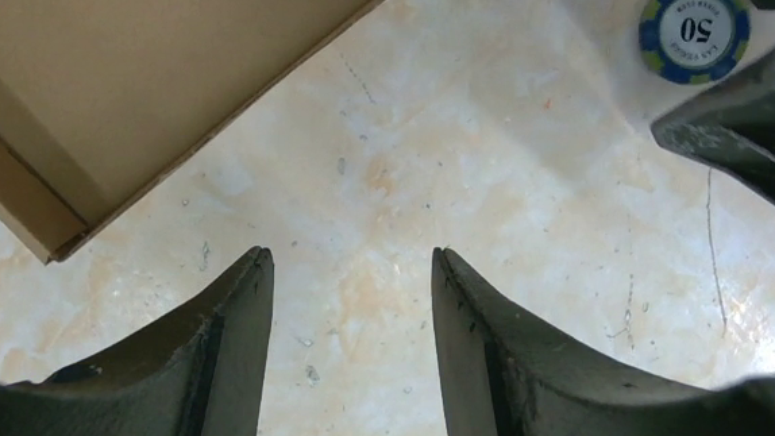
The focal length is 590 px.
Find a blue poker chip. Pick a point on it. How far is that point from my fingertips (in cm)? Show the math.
Where the fingertips would meet: pixel (351, 264), depth ≈ 14.9 cm
Blue poker chip: pixel (697, 16), depth ≈ 21.6 cm
Ahead = object depth − fingertip depth = 21.6 − 14.9 = 6.7 cm
Right of the fingertips ≈ 13.0 cm
Down from the fingertips ≈ -8.4 cm
Total distance = √(ahead² + right² + down²) = √(6.7² + 13.0² + (-8.4)²) = 16.9 cm
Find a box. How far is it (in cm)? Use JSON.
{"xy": [69, 7], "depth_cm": 20.1}
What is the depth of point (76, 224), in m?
0.207
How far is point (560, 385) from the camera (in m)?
0.066
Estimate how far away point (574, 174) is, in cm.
22.6
